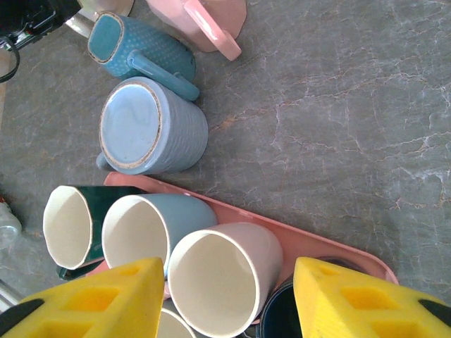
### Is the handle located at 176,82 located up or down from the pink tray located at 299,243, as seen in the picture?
up

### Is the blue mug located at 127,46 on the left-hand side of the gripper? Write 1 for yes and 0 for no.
1

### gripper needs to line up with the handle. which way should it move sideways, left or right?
left

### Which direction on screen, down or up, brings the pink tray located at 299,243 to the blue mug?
up

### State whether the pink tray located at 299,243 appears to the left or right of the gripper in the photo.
right

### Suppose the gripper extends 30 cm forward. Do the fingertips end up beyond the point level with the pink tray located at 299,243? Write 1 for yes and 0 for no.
1

